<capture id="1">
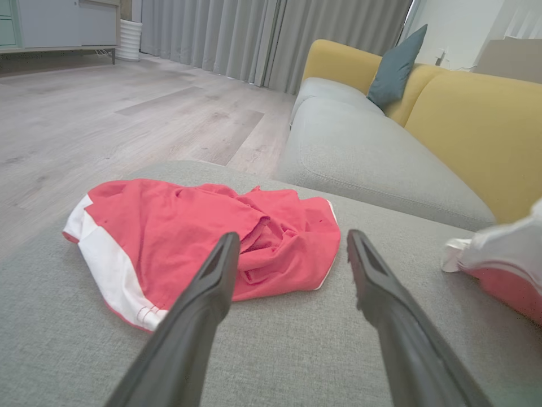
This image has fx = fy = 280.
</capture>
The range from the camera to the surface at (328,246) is 28.8 cm.
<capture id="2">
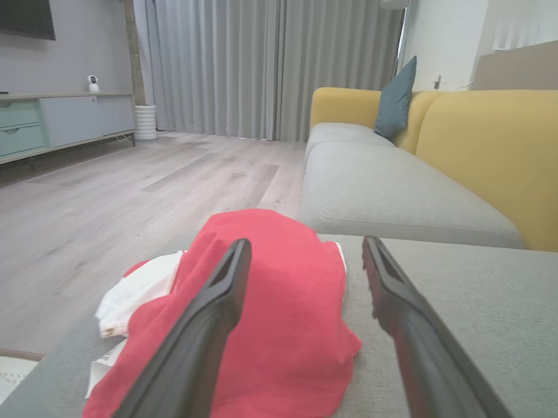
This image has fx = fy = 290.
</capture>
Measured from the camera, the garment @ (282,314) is 21.3 cm away.
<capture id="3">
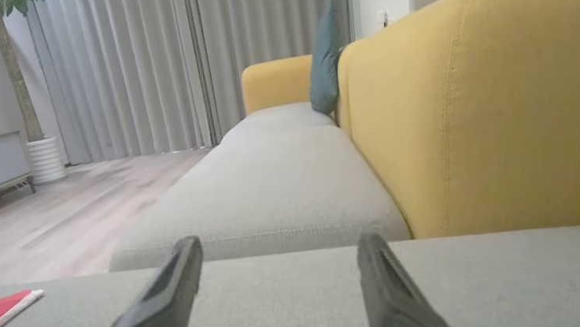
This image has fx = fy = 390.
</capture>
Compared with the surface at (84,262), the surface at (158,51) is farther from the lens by 226.2 cm.
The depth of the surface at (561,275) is 35.6 cm.
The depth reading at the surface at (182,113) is 384.2 cm.
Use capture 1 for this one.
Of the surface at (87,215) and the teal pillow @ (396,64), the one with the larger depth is the teal pillow @ (396,64).
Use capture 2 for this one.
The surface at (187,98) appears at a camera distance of 375.6 cm.
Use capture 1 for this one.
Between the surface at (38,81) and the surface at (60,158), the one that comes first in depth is the surface at (60,158).
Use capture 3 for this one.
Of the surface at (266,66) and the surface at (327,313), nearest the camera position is the surface at (327,313).
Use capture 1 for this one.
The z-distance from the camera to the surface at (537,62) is 107.8 cm.
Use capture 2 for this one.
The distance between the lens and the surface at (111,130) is 258.8 cm.
